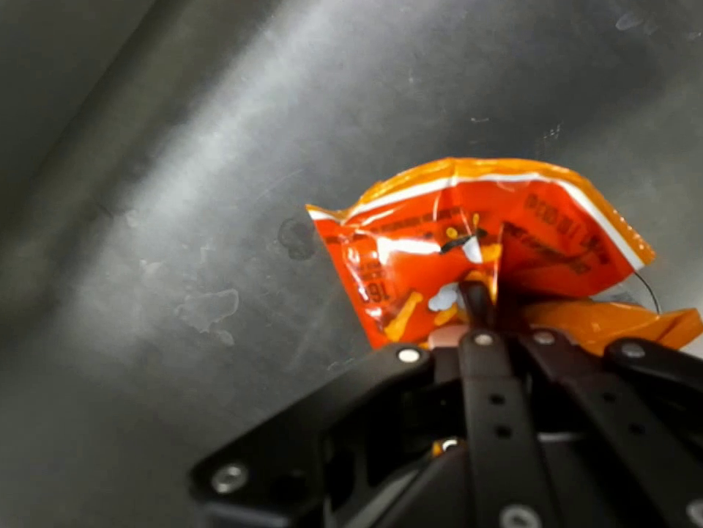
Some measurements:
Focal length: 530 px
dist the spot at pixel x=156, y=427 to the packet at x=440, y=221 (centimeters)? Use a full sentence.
Between the spot at pixel x=156, y=427 and the packet at x=440, y=221, the distance is 23.5 centimeters.
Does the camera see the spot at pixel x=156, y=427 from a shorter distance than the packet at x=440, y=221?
Nope
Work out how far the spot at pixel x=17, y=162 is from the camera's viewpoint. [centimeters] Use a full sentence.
Looking through the camera, the spot at pixel x=17, y=162 is about 22.9 centimeters away.
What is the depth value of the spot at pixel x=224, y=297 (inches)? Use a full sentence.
From where the picture was taken, the spot at pixel x=224, y=297 is about 12.0 inches away.
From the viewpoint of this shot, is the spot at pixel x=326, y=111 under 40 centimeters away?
Yep
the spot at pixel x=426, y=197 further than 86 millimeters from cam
Yep
